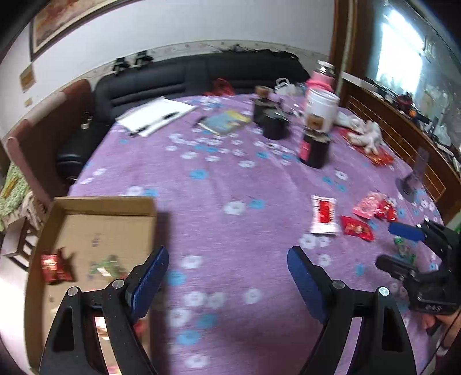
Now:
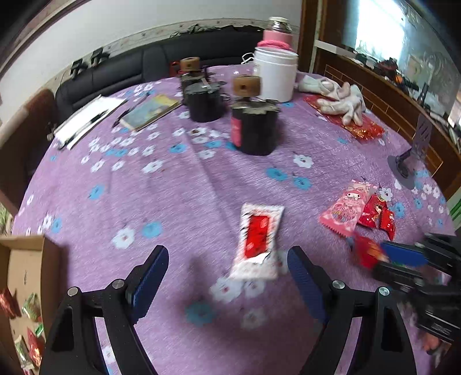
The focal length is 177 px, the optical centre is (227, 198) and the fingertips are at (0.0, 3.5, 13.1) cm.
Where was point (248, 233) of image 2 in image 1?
[319, 209]
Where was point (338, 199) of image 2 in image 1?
[362, 199]
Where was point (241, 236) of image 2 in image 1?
[315, 210]
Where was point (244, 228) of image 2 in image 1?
[316, 206]
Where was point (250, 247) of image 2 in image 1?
[322, 216]
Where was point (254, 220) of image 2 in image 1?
[322, 203]
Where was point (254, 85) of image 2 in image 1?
[320, 123]
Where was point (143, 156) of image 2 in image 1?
[235, 155]
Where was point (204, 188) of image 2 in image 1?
[288, 182]
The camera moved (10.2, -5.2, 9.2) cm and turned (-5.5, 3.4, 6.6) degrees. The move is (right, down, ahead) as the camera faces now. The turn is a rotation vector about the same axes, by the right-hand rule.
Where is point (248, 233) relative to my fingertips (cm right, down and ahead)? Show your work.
Match in image 1: (319, 209)
Lens distortion: too large to triangulate
Depth by eye ≈ 14.7 cm
Right of the camera = (x - centre x) × depth / focal length = (248 - 227) × 14.7 / 177 = 1.7 cm
Down from the camera = (y - centre y) × depth / focal length = (233 - 198) × 14.7 / 177 = 2.9 cm
Offset = (right, down, depth) - fingertips = (1.7, 2.9, 14.7) - (0.0, 3.5, 13.1) = (1.7, -0.6, 1.6) cm
Between the fingers? no
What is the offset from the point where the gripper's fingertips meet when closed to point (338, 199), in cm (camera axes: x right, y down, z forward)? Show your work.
Match in image 1: (362, 199)
Lens distortion: too large to triangulate
Depth by eye ≈ 16.3 cm
Right of the camera ≈ 11.8 cm
Down from the camera ≈ 0.1 cm
Offset = (right, down, depth) - fingertips = (11.8, 0.1, 16.3) - (0.0, 3.5, 13.1) = (11.8, -3.4, 3.2) cm
Between the fingers? no
